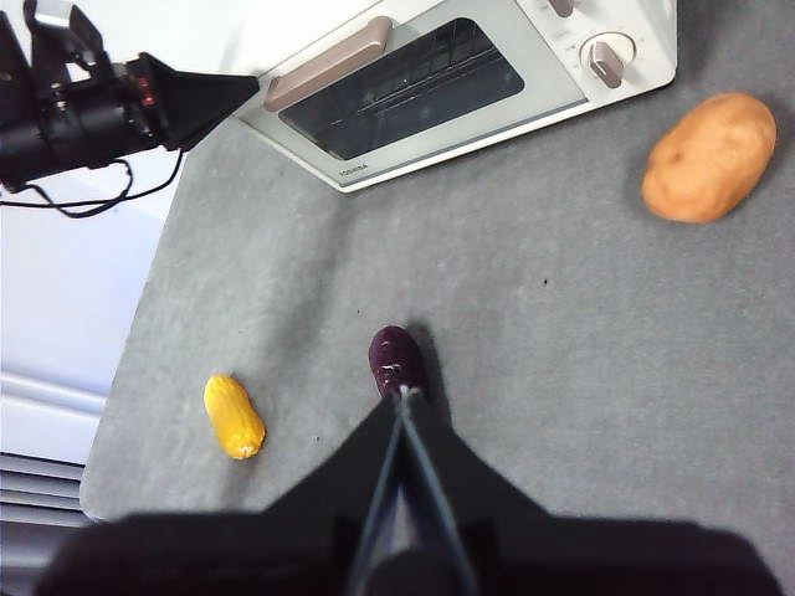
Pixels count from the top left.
Question: To slide the small yellow vegetable @ (235, 417) until it touches the potato @ (708, 157), which way, left or right, must the small yellow vegetable @ (235, 417) be pushed as seen in the image?
(a) right
(b) left
Answer: (a) right

Question: Suppose you tipped the photo onto its side so its top edge faced right. Which of the potato @ (708, 157) or the small yellow vegetable @ (235, 417) would sit nearer the right edge?
(a) the potato
(b) the small yellow vegetable
Answer: (a) the potato

Question: If this photo were flipped top to bottom, would the potato @ (708, 157) appear to the right or left of the small yellow vegetable @ (235, 417)?
(a) left
(b) right
Answer: (b) right

Question: If the small yellow vegetable @ (235, 417) and the potato @ (708, 157) were slid sideways until both sat on one line of sight from the camera, which would block the view of the other, the potato @ (708, 157) or the small yellow vegetable @ (235, 417)?
(a) the potato
(b) the small yellow vegetable
Answer: (a) the potato

